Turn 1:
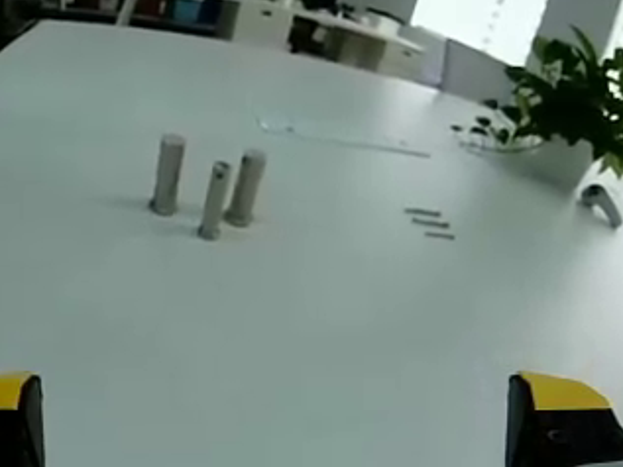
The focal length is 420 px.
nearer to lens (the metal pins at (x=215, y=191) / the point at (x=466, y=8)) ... the metal pins at (x=215, y=191)
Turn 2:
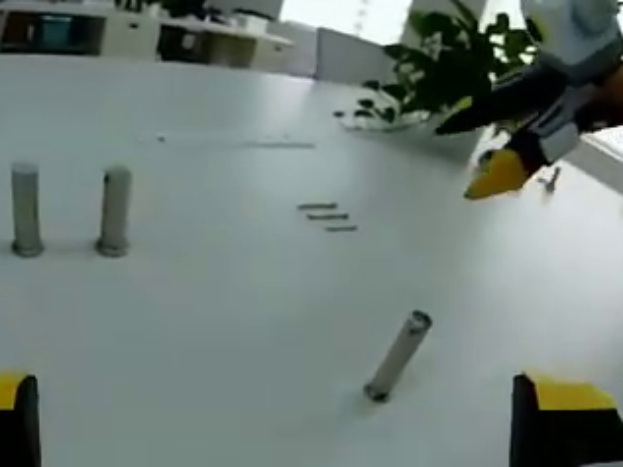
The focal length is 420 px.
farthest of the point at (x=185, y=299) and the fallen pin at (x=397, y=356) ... the point at (x=185, y=299)
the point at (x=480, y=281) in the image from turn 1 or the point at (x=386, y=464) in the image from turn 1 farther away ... the point at (x=480, y=281) in the image from turn 1
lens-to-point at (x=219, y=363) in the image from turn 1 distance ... 234 mm
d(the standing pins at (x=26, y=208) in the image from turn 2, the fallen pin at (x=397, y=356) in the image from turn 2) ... 249 mm
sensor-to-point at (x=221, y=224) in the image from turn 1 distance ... 346 mm
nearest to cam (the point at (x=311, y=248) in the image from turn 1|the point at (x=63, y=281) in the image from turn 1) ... the point at (x=63, y=281) in the image from turn 1
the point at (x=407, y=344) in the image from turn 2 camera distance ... 217 mm
